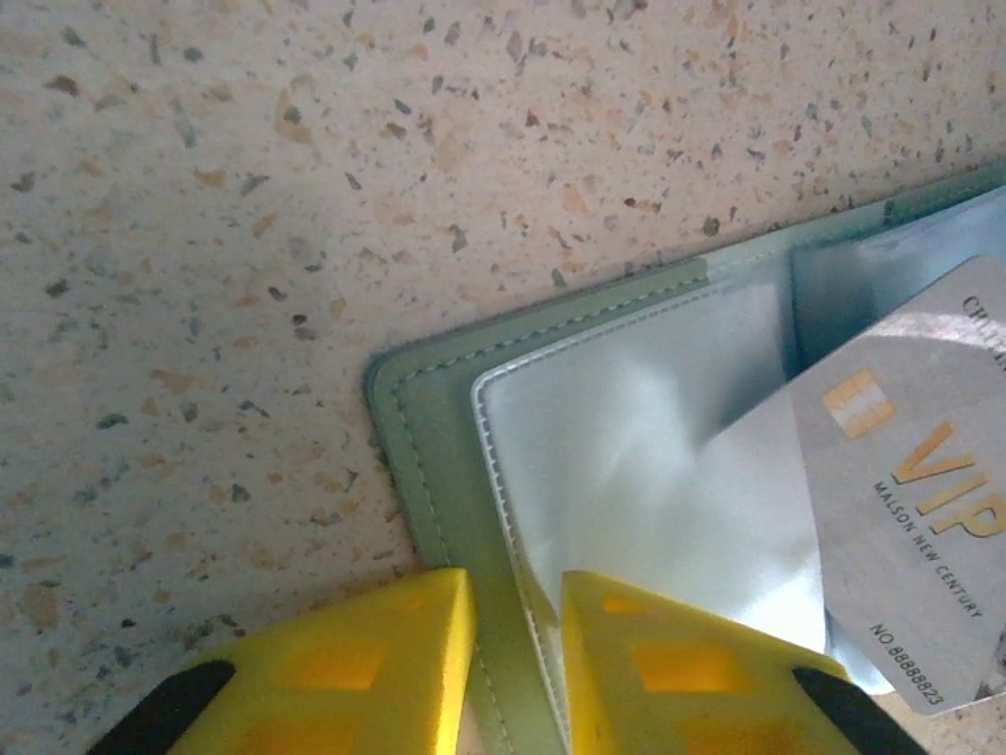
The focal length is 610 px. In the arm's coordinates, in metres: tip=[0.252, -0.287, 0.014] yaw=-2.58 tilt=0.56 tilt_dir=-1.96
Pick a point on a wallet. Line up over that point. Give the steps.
Wallet: pixel (519, 420)
Going straight down, the gripper lands at: (505, 596)
Gap right in the image ≈ 0.002 m
Gap up in the image ≈ 0.028 m
Image right, in the arm's axes = (cos(yaw), sin(yaw)) = (cos(-2.58), sin(-2.58)) = (-0.846, -0.533)
Image up, in the arm's axes = (-sin(yaw), cos(yaw)) = (0.533, -0.846)
Move = gap right · image right + gap up · image up = 0.002 · (-0.846, -0.533) + 0.028 · (0.533, -0.846) = (0.013, -0.025) m
Goal = tip + move = (0.252, -0.287) + (0.013, -0.025) = (0.265, -0.312) m
Length of the move = √(0.013² + (-0.025)²) = 0.028 m
Lined up before moving (within 0.02 m)? 0.028 ≥ 0.02, so no
